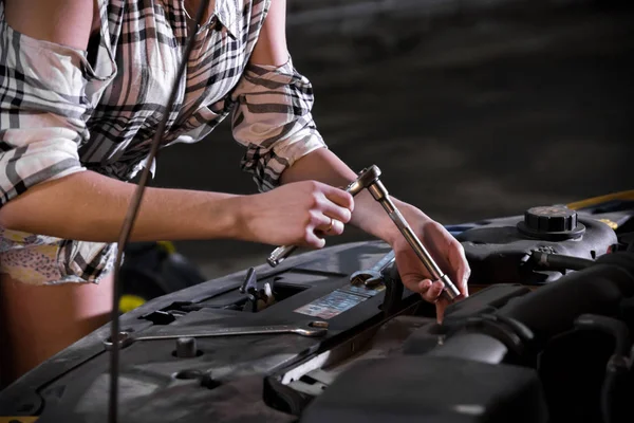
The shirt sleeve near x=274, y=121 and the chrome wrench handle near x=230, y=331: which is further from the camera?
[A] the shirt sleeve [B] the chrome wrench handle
[A] the shirt sleeve
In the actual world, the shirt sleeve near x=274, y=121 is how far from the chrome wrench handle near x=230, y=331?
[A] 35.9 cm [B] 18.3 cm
[A] 35.9 cm
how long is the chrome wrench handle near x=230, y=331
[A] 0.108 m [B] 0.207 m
[B] 0.207 m
